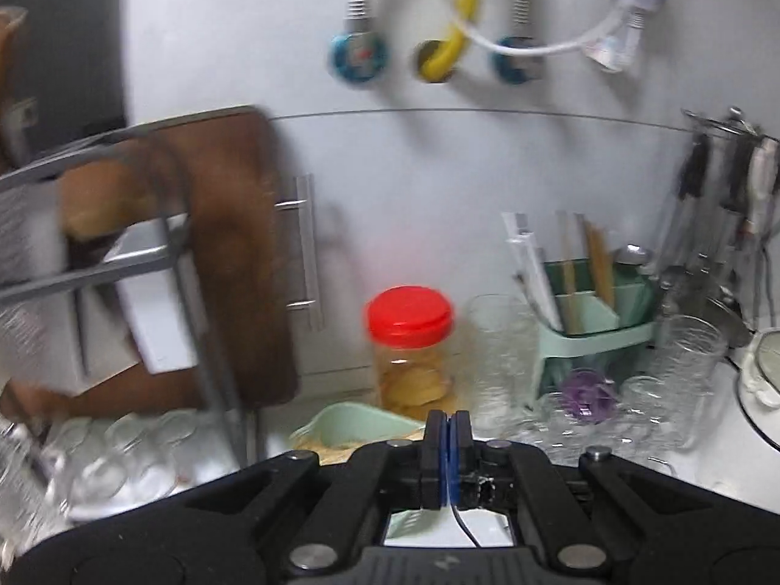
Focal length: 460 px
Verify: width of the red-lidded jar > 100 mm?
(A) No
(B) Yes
(A)
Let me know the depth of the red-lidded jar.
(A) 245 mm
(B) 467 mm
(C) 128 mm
(B)
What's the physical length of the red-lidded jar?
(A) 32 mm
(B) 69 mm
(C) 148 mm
(C)
